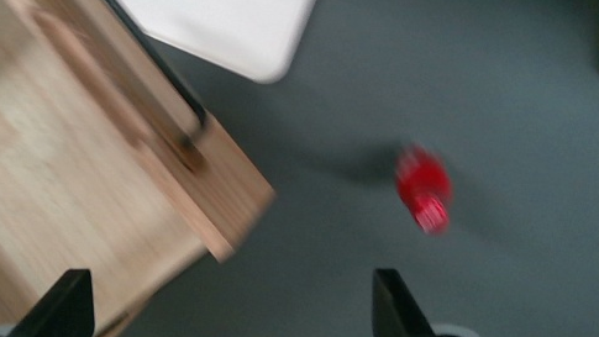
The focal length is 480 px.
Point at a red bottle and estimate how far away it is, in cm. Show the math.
Pixel: (420, 175)
Edge pixels: (398, 190), (451, 190)
Apparent size = 451 - 398 = 53 px
Actual size ≈ 5.1 cm
Depth = focal length · actual size / apparent size = 480 · 5.1 / 53 = 46.2 cm
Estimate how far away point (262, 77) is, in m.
0.611
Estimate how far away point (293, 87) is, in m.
0.604
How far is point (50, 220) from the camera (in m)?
0.413
